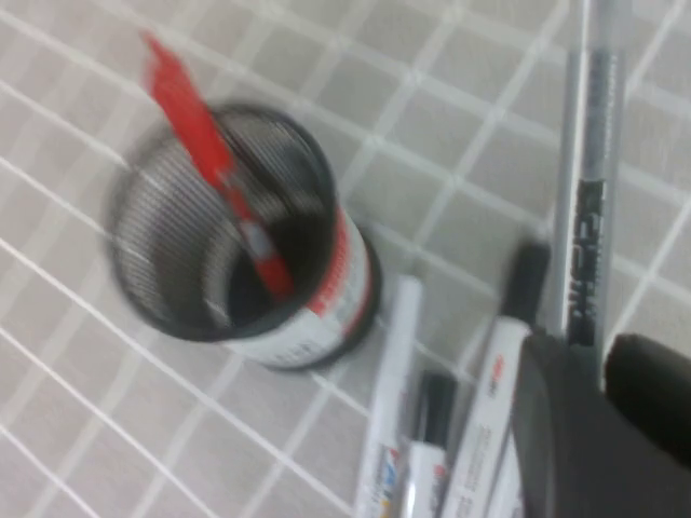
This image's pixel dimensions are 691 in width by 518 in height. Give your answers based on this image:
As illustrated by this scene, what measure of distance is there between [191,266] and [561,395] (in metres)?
0.21

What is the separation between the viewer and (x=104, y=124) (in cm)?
39.0

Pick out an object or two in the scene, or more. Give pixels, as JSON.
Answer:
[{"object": "pen", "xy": [588, 206]}]

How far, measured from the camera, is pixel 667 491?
0.239ft

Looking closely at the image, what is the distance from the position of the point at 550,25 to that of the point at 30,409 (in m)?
0.33

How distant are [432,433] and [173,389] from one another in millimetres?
133

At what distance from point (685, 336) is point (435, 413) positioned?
0.353ft

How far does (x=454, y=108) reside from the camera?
330mm

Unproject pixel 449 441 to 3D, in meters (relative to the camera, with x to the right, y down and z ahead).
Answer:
(0.049, 0.077, 0.286)

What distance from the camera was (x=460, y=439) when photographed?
28.6 centimetres

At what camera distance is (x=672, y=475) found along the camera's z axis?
76 mm

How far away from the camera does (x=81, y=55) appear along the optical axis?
409 millimetres

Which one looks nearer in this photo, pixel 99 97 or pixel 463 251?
pixel 463 251

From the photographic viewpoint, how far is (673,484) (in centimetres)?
7.5

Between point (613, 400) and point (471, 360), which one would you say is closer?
point (613, 400)

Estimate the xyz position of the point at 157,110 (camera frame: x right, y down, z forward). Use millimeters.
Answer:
(-104, -91, 382)

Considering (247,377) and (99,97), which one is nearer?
(247,377)

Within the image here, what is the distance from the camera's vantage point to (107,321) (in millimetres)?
352
